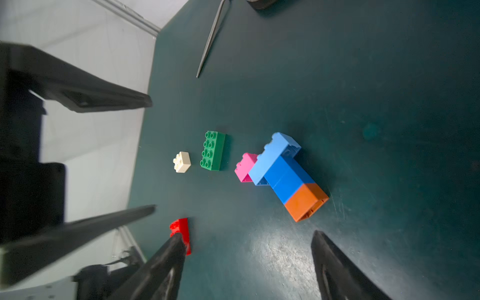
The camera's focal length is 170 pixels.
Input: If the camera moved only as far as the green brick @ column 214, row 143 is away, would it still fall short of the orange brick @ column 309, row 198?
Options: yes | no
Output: no
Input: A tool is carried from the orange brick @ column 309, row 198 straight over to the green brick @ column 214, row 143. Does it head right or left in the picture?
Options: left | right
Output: left
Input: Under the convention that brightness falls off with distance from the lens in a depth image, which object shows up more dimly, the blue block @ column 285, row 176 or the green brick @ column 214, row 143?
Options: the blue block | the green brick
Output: the green brick
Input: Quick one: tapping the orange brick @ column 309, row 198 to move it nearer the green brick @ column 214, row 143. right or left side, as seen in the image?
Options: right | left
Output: right
